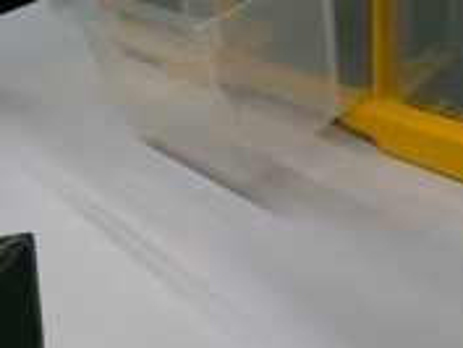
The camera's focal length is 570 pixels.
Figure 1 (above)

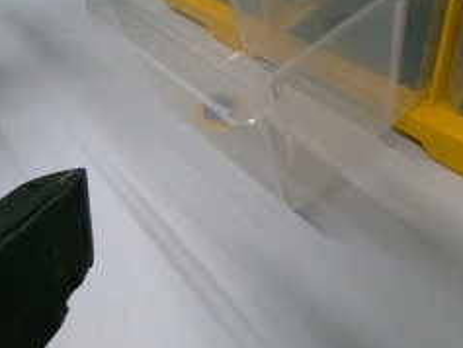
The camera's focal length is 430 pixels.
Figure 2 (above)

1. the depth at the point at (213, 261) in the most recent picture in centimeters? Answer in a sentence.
As far as I can tell, the point at (213, 261) in the most recent picture is 21 cm from the camera.
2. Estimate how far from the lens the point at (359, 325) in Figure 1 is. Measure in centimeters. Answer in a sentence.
Seen from the camera, the point at (359, 325) in Figure 1 lies at a depth of 22 cm.
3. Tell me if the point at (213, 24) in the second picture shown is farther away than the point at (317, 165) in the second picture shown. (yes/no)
yes
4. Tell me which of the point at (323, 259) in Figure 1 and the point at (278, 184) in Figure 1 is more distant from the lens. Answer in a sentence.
Of the pair the point at (323, 259) in Figure 1 and the point at (278, 184) in Figure 1, the one farther out is the point at (278, 184) in Figure 1.
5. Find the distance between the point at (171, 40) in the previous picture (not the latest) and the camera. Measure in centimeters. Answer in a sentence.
From the lens, the point at (171, 40) in the previous picture (not the latest) is about 23 cm away.
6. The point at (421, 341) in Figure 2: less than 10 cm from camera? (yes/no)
no
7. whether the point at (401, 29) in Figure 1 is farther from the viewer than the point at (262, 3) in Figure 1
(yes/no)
yes
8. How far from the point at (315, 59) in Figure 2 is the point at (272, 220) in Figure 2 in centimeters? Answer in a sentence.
The point at (272, 220) in Figure 2 and the point at (315, 59) in Figure 2 sit about 10 cm from each other.
